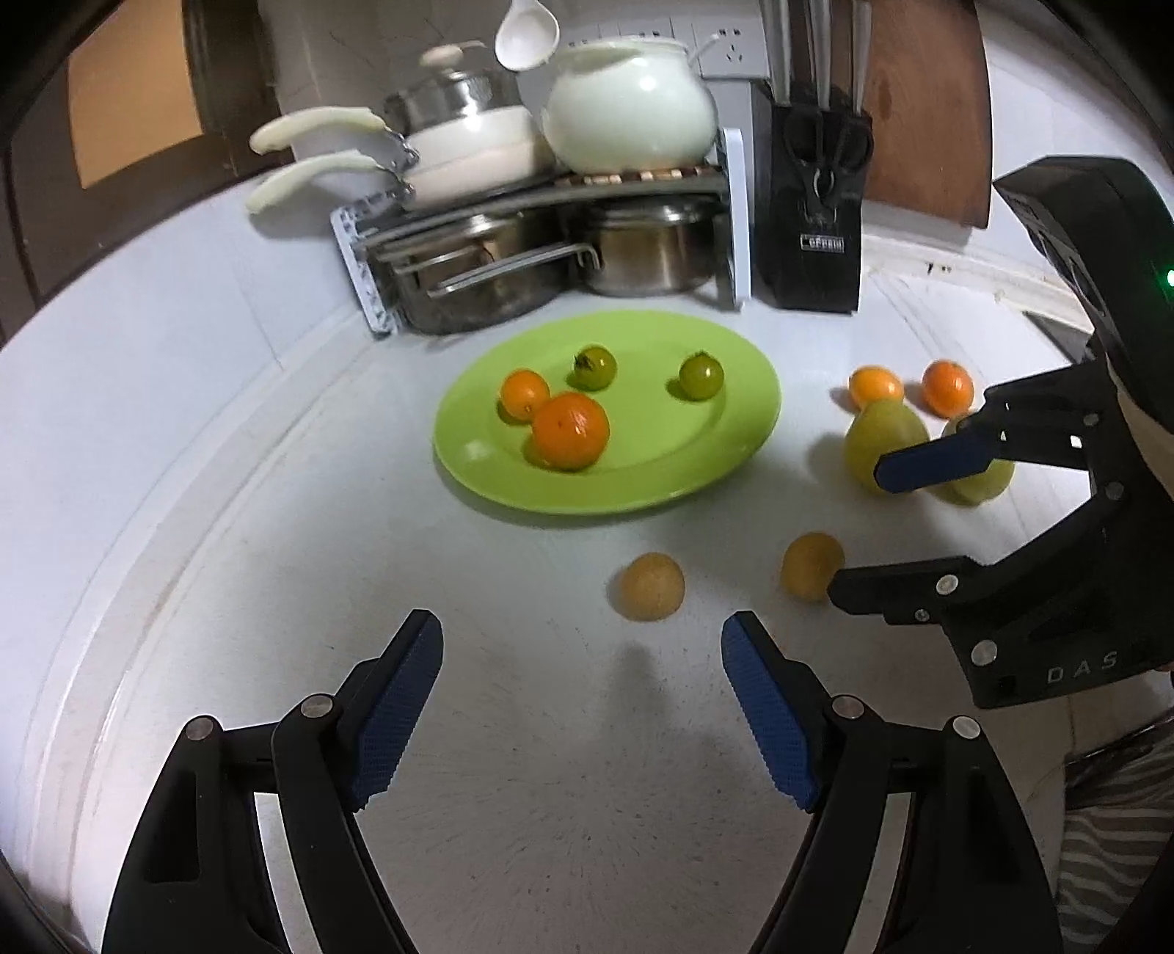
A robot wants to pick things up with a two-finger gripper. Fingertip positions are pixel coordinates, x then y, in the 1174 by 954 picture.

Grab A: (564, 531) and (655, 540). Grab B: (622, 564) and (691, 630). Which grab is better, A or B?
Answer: B

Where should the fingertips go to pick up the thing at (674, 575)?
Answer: [[599, 600], [710, 591]]

